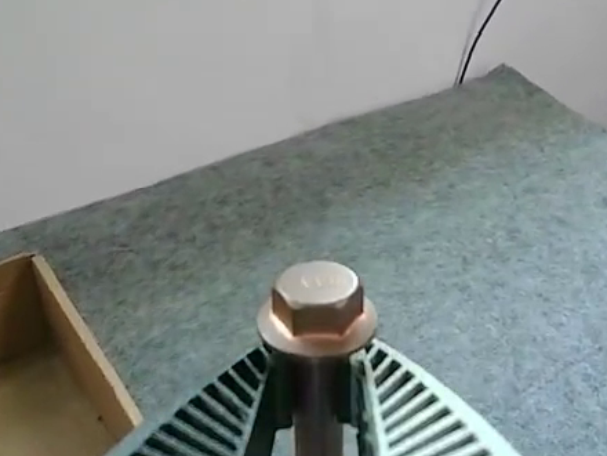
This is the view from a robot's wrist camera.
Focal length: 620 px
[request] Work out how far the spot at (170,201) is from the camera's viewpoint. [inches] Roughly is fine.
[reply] 19
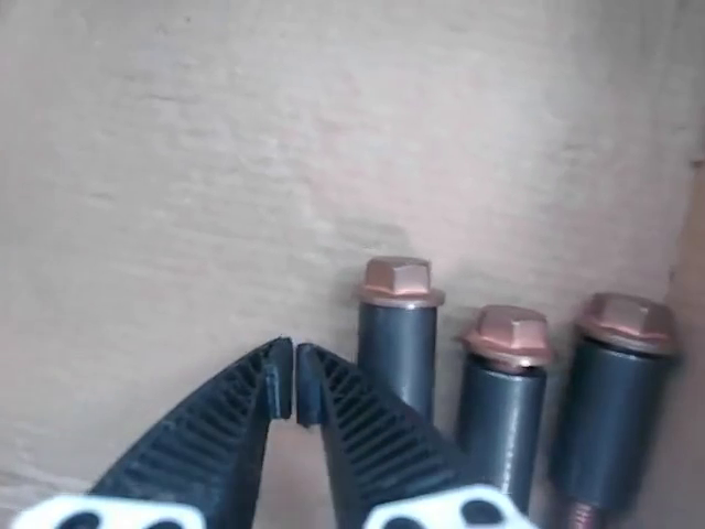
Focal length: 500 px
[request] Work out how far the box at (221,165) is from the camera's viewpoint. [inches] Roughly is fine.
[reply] 5
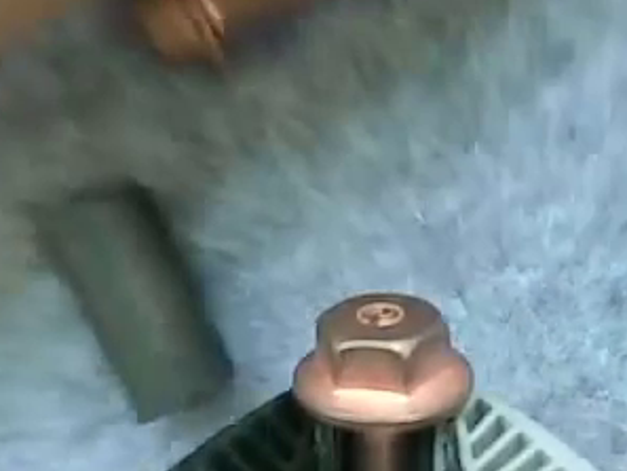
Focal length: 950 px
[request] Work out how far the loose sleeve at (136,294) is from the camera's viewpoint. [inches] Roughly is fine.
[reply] 6
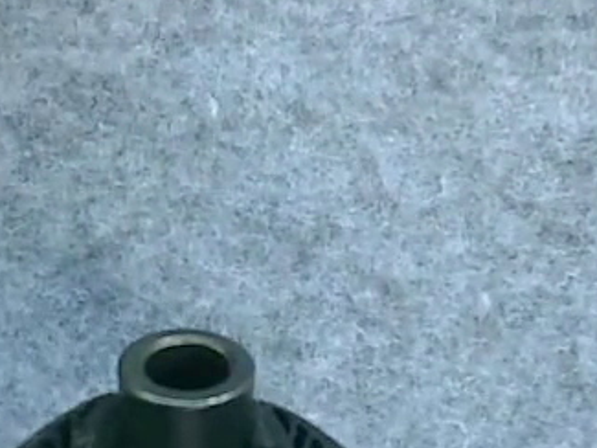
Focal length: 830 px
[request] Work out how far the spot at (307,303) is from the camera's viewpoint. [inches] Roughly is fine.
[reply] 6
